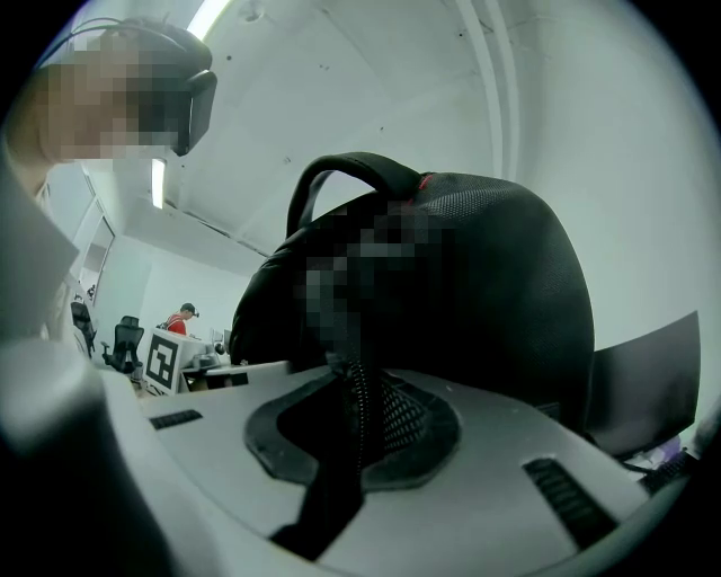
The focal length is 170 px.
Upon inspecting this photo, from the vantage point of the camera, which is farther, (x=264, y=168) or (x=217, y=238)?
(x=217, y=238)

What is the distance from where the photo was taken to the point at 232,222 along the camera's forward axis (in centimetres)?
276.5

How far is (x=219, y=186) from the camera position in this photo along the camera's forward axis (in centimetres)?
198.4

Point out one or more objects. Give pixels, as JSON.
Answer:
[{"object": "black strap", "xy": [328, 507]}]

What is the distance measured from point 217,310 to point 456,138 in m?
4.640

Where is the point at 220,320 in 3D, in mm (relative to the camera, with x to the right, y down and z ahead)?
(-2785, 694, 2772)

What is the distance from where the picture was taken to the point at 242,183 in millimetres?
2006

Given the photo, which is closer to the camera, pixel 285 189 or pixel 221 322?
pixel 285 189

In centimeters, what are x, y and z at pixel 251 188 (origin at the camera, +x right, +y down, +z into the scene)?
(-165.7, -147.1, 211.9)

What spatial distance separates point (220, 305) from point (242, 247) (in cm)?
140.1

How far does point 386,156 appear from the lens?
1716 millimetres

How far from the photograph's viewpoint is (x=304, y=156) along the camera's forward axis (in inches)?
68.09

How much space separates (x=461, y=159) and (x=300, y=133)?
1.892m

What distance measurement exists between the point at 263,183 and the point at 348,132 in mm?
1431

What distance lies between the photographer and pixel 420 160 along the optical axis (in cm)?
172.3

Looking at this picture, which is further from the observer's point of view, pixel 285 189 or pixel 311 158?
pixel 285 189

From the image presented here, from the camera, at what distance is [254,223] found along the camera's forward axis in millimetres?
2859

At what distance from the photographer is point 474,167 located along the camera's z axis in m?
1.633
